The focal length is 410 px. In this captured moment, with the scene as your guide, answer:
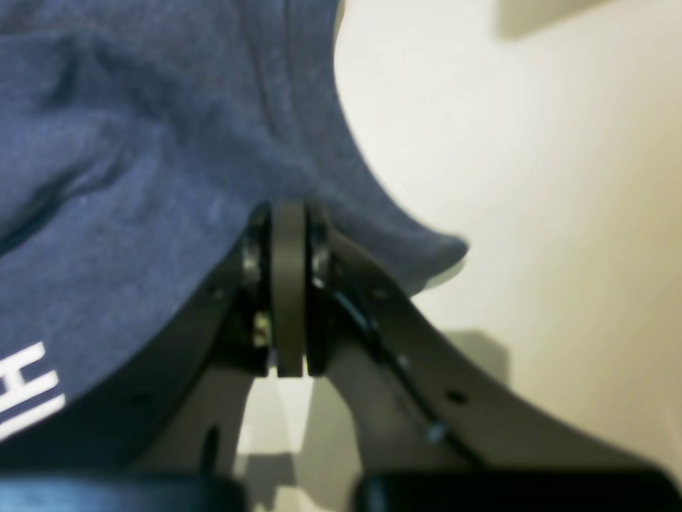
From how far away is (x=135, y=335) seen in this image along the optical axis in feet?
0.563

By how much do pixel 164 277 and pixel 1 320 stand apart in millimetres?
84

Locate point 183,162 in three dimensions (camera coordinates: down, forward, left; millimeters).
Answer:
(-39, 170, 66)

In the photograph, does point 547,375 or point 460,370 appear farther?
point 547,375

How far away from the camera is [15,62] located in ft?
0.582

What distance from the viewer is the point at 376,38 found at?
0.180m

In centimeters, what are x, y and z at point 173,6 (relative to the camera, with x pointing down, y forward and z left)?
(-11.1, 17.9, 7.5)

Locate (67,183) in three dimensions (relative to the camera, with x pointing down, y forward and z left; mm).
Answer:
(-32, 177, 121)

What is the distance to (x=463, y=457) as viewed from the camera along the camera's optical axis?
0.050 metres

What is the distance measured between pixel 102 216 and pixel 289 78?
9.9 cm

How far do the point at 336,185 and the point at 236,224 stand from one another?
4.3 cm

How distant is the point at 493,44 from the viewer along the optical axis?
178 mm

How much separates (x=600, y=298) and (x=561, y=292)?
15 mm

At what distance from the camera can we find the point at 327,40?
18.0cm

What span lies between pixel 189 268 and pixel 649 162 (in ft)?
0.632

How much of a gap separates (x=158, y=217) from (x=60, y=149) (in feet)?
0.189

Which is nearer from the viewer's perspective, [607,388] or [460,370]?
[460,370]

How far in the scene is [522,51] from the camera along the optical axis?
0.583 feet

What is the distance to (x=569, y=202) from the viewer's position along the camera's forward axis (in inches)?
6.85

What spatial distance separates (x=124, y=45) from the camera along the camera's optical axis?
0.580ft

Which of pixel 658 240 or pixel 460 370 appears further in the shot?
pixel 658 240
